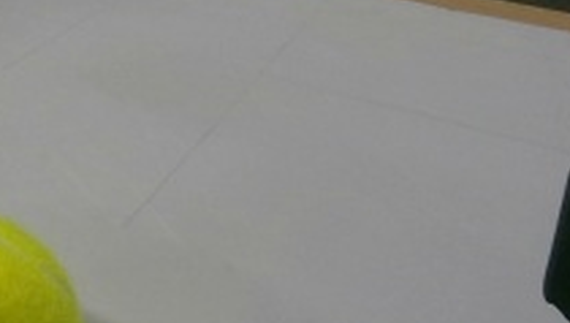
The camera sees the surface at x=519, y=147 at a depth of 0.28 m.
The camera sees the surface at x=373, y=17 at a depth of 0.39 m.
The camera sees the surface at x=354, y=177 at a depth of 0.25 m.
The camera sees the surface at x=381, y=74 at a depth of 0.33 m.
